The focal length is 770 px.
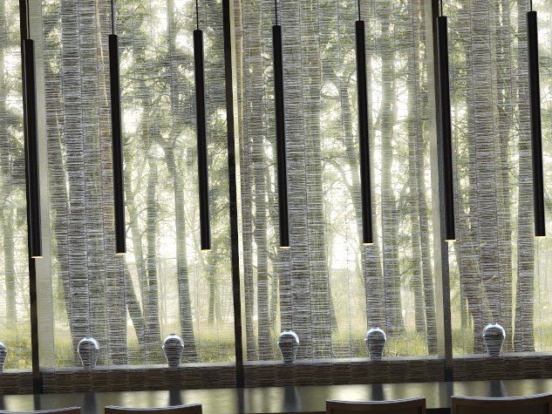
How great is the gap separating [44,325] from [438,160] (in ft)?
10.3

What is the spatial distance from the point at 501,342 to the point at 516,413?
6.90 feet

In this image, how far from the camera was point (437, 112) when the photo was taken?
18.4 ft

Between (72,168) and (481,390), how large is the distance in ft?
52.4

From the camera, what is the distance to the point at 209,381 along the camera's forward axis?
555cm

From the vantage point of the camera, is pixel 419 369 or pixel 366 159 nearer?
pixel 366 159

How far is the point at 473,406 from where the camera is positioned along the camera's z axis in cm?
343

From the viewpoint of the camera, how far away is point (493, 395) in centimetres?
426

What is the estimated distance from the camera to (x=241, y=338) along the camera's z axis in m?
5.51

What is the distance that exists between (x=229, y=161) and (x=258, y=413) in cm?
222

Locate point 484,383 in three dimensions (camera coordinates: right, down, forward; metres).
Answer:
(1.30, 1.10, 4.74)

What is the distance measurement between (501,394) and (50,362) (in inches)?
128

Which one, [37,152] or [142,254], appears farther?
[142,254]

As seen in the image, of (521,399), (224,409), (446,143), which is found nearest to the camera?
(521,399)

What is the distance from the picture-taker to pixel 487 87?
737 inches

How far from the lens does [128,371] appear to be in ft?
18.3

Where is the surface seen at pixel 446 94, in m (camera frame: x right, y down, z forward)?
(0.95, -0.63, 4.42)

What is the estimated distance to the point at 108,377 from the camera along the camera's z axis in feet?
18.3

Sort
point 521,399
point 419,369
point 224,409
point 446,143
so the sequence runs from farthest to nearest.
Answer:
point 419,369, point 446,143, point 224,409, point 521,399

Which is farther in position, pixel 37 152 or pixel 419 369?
pixel 419 369

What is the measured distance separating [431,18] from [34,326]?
3.64 m

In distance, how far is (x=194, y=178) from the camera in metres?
5.71

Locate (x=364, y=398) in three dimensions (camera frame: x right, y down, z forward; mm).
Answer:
(506, 1089, 4309)
